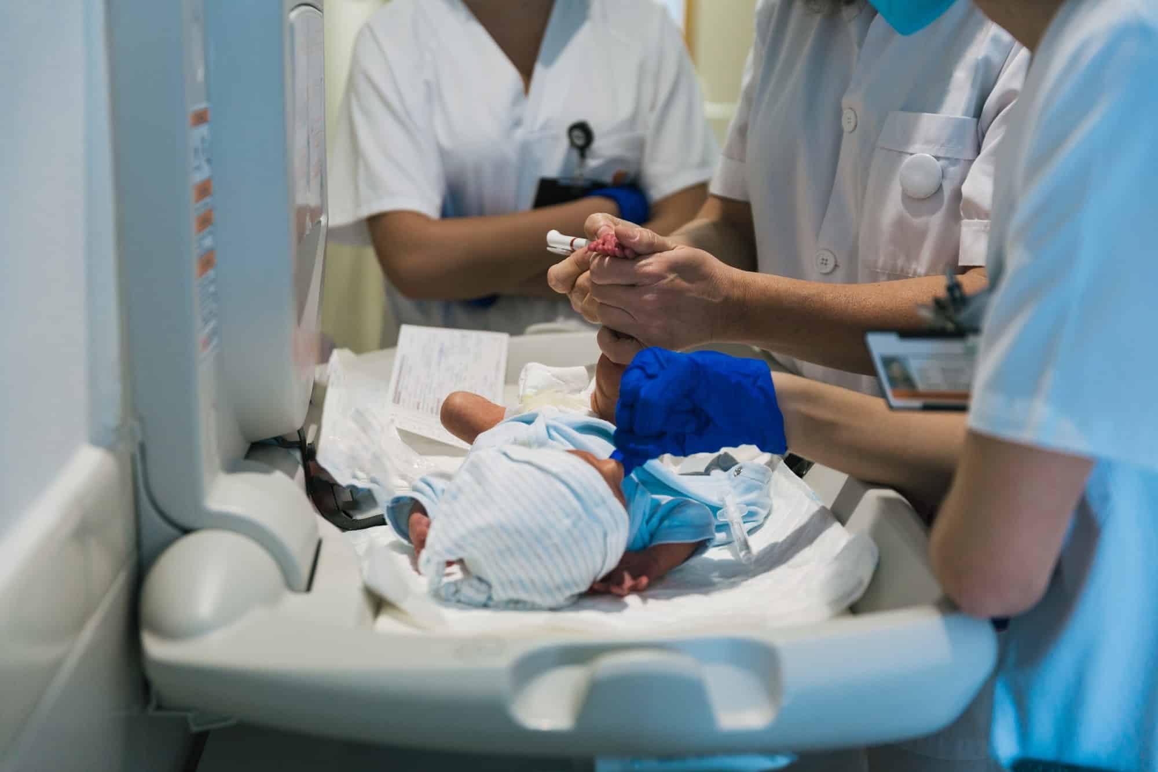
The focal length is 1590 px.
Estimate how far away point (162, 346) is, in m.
0.962
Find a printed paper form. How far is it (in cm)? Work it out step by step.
Position in the image: (442, 374)
Opposite edges: (390, 410), (505, 333)
Span in the image = sqrt((505 - 390)^2 + (410 - 333)^2) = 138 px
Actual span: about 12.4 cm
Distance = focal length * actual span / span in the image = 1590 * 12.4 / 138 = 142.9 cm
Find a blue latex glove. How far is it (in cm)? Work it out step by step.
Position in the image: (695, 406)
Opposite edges: (615, 408), (776, 403)
Span in the image = sqrt((776 - 615)^2 + (408 - 403)^2) = 161 px
Actual span: about 11.0 cm
Distance = focal length * actual span / span in the image = 1590 * 11.0 / 161 = 108.6 cm
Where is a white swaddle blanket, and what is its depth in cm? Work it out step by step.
Position in the image: (681, 597)
Opposite edges: (319, 458), (866, 583)
Span in the image = sqrt((866 - 319)^2 + (583 - 458)^2) = 561 px
Actual span: about 37.6 cm
Distance = focal length * actual span / span in the image = 1590 * 37.6 / 561 = 106.6 cm
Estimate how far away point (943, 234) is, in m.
1.256
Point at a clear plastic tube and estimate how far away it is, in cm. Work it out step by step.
Position in the image: (737, 529)
Opposite edges: (727, 493), (747, 562)
Span in the image = sqrt((747 - 727)^2 + (562 - 493)^2) = 72 px
Actual span: about 5.1 cm
Distance = focal length * actual span / span in the image = 1590 * 5.1 / 72 = 112.6 cm
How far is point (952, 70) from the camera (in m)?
1.245
